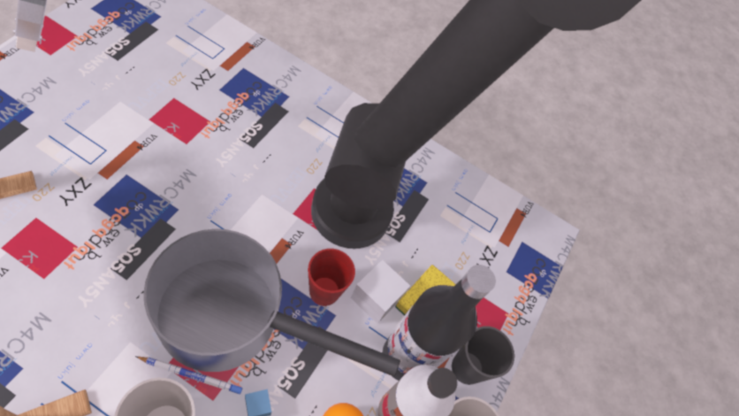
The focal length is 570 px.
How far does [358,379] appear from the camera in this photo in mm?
797

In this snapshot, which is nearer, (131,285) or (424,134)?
(424,134)

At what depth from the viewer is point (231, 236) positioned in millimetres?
775

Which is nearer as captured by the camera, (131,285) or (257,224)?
(131,285)

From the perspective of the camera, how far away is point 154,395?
2.274ft

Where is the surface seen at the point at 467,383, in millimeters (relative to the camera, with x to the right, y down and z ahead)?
(139, 250, 814)

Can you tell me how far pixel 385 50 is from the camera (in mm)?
2381

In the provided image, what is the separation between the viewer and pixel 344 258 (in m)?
0.80

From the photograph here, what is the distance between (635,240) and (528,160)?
1.621ft

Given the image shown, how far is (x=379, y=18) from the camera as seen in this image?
2.47m

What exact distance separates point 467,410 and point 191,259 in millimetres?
432

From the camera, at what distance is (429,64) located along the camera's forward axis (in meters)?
0.59

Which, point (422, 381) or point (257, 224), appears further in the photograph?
point (257, 224)

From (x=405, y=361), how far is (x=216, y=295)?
0.28m

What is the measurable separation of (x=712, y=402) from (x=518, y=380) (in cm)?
67.3

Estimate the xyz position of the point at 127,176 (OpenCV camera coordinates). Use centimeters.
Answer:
(-37.5, -4.9, 87.9)

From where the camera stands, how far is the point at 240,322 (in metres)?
0.80
